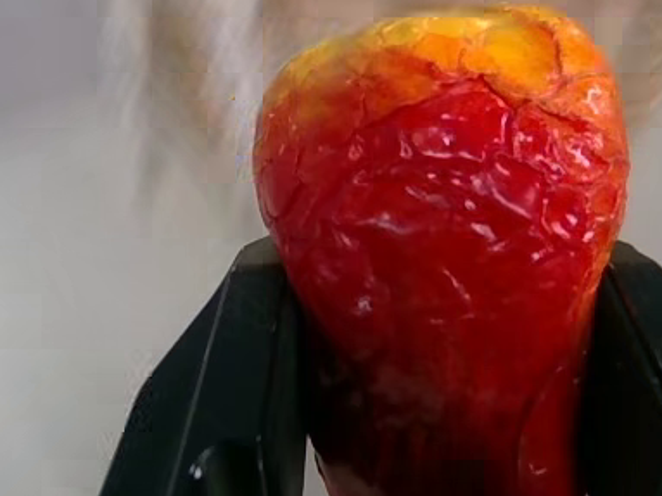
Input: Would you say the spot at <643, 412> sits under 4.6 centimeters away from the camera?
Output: no
